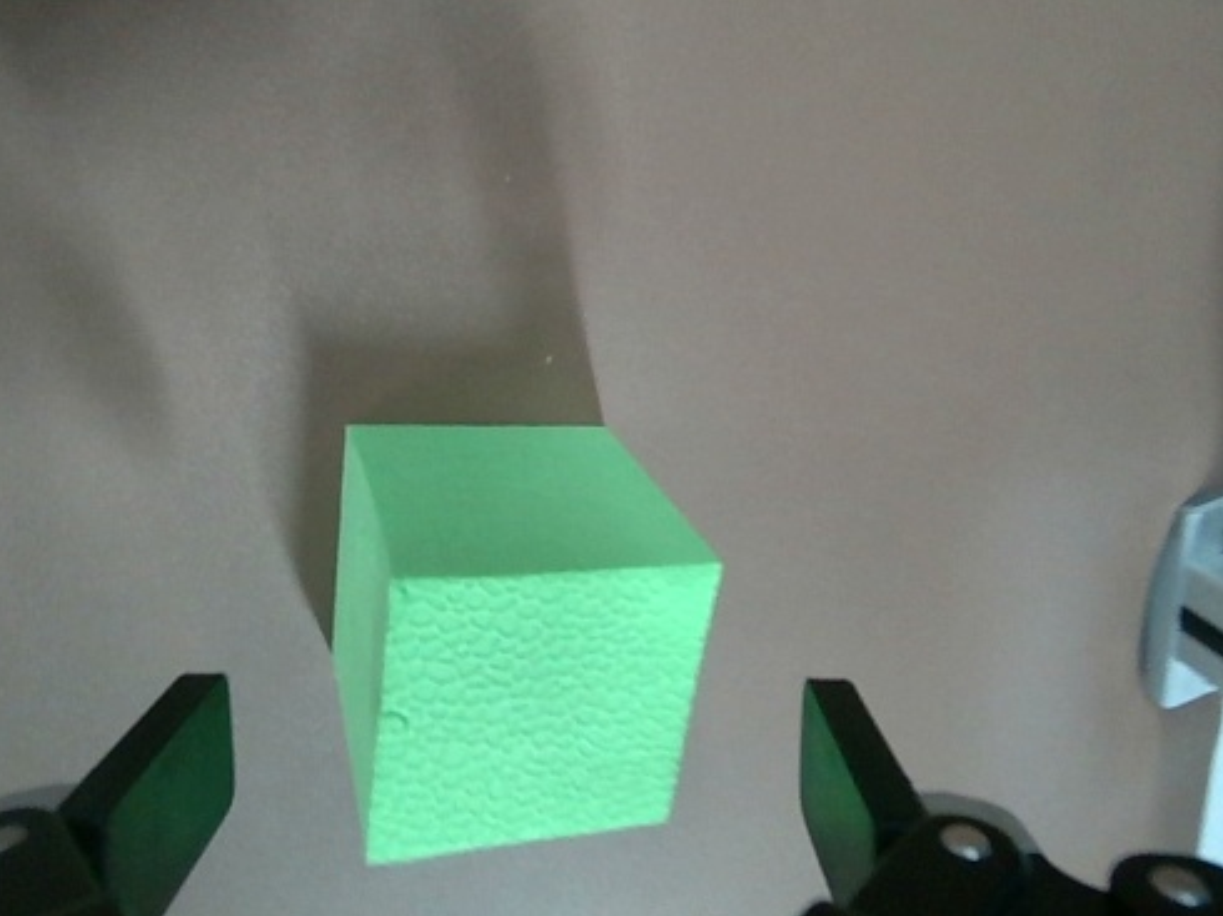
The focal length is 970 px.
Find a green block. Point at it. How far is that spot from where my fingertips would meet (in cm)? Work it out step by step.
Where the fingertips would meet: pixel (516, 733), depth ≈ 16.4 cm
Green block: pixel (527, 592), depth ≈ 16.1 cm
Ahead = object depth − fingertip depth = 16.1 − 16.4 = -0.3 cm
Right of the fingertips ≈ 0.2 cm
Down from the fingertips ≈ -2.5 cm
Straight-line distance = √(ahead² + right² + down²) = √((-0.3)² + 0.2² + (-2.5)²) = 2.5 cm
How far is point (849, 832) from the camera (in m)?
0.12
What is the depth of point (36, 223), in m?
0.17
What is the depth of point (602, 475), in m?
0.20
